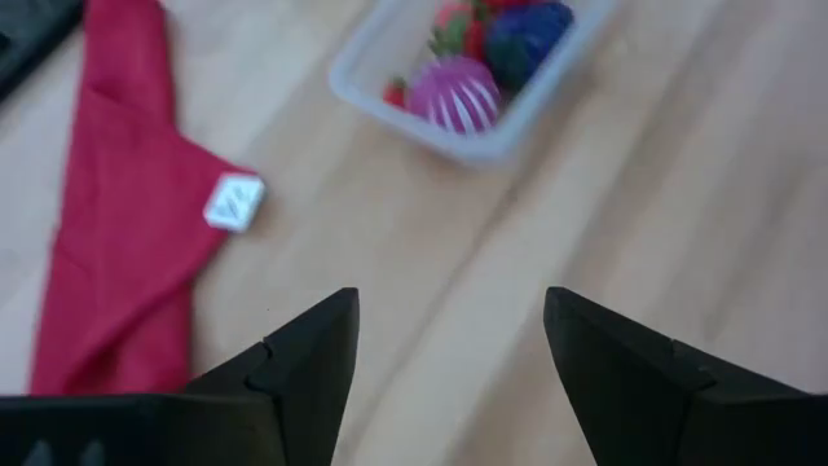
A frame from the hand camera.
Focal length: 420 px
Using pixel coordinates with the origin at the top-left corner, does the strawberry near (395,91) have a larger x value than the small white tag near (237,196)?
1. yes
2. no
1
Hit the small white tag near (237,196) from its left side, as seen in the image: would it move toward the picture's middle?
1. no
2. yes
2
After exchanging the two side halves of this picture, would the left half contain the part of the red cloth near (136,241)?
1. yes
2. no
2
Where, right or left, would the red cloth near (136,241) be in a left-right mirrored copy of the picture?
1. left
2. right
2
